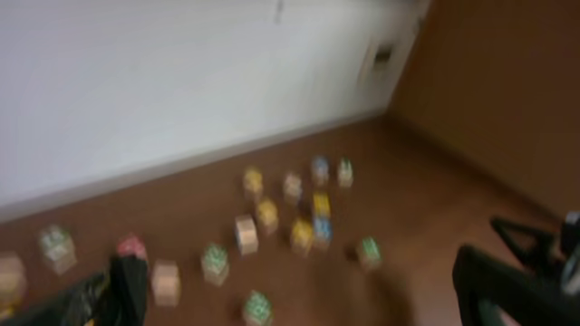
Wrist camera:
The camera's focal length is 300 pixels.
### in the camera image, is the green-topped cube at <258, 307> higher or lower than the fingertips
lower

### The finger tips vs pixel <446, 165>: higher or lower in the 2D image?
lower

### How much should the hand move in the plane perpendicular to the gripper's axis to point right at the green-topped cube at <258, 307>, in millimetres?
left 48 mm, then down 324 mm

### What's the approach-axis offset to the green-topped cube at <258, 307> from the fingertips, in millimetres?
about 236 mm

